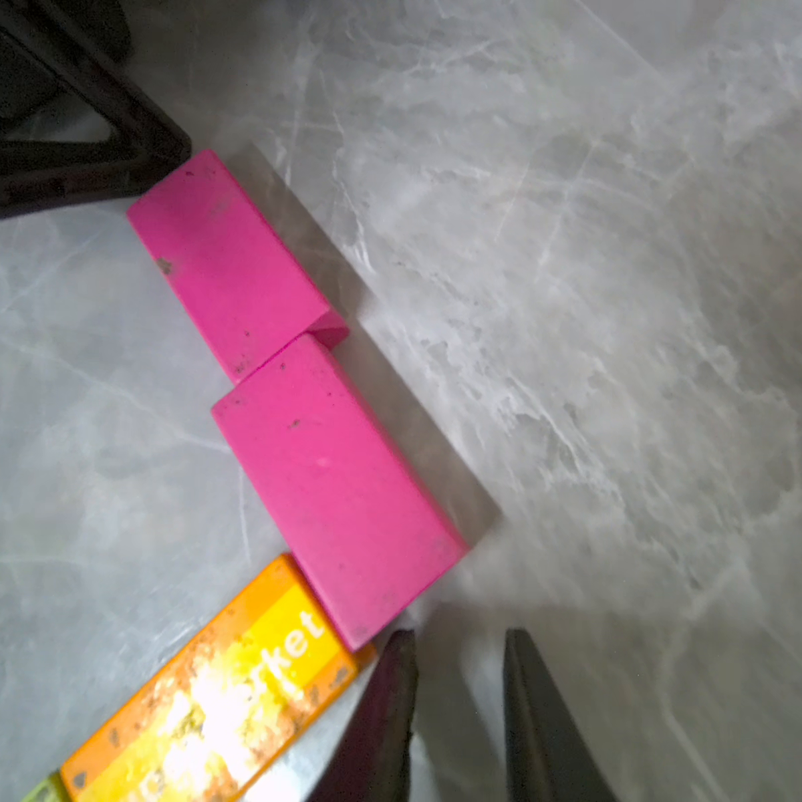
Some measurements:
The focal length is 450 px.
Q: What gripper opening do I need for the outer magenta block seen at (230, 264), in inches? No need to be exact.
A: 1 in.
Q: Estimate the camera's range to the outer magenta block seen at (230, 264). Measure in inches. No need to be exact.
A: 4 in.
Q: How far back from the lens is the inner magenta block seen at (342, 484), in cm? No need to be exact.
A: 10 cm.
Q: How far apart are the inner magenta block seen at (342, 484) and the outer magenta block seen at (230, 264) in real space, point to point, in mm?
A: 60 mm.
